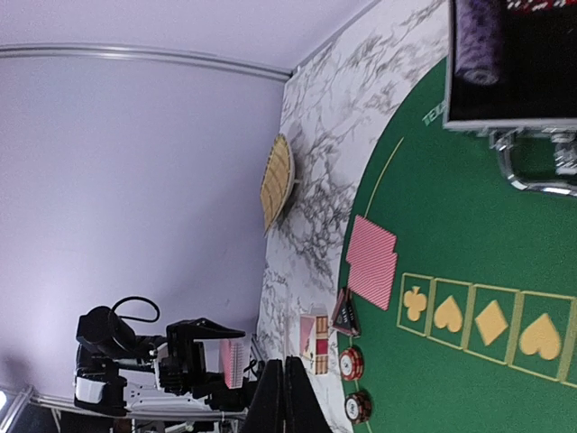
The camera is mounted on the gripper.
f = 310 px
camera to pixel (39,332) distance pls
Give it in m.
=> 0.663 m
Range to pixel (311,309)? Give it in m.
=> 0.500 m
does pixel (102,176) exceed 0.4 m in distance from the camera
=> yep
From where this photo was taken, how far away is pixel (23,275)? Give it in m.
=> 0.636 m
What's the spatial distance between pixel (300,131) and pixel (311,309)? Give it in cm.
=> 35.2 cm
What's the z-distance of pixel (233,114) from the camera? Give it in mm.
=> 754 mm
